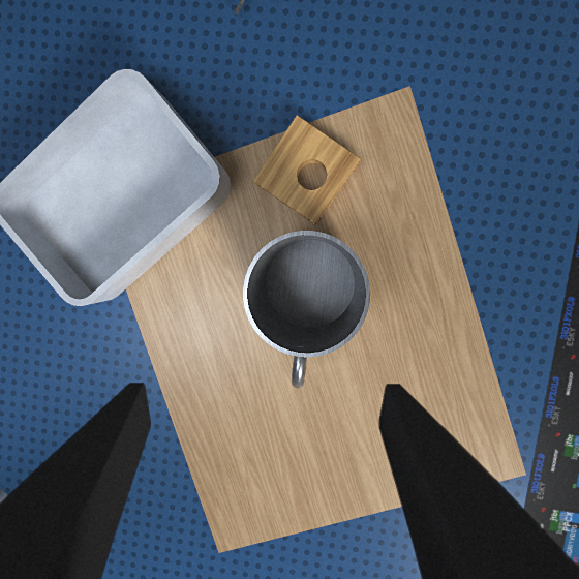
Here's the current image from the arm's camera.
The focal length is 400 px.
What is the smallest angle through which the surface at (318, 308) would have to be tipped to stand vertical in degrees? 90°
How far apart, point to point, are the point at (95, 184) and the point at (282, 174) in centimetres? 18.1 cm
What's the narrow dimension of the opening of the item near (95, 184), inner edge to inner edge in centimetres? 12.0 cm
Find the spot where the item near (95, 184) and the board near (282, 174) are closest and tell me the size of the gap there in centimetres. 2.4 cm
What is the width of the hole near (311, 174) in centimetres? 2.7 cm
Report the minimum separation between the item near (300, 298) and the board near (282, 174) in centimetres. 1.0 cm
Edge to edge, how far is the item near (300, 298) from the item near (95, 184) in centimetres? 6.8 cm
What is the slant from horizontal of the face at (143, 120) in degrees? 0°
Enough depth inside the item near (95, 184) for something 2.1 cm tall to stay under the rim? yes
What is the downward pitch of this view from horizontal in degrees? 83°
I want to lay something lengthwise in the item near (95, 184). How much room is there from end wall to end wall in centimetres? 17.1 cm
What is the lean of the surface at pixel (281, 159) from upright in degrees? 90°
